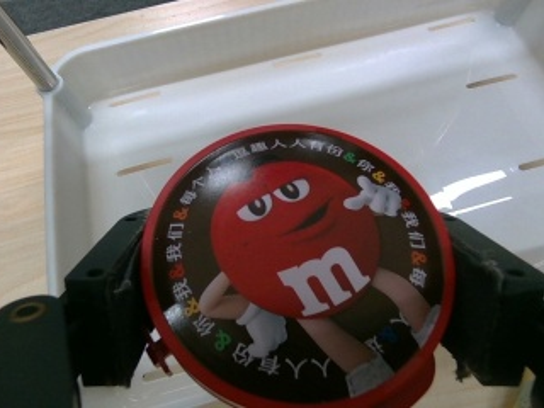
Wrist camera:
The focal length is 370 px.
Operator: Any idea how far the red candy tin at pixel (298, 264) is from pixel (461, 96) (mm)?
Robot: About 221 millimeters.
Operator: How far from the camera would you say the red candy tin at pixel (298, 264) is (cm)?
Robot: About 7.7 centimeters.
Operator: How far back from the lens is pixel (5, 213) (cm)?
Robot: About 25.2 centimeters.
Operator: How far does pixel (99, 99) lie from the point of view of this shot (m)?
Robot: About 0.243 meters.
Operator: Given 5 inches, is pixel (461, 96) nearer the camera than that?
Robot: No.
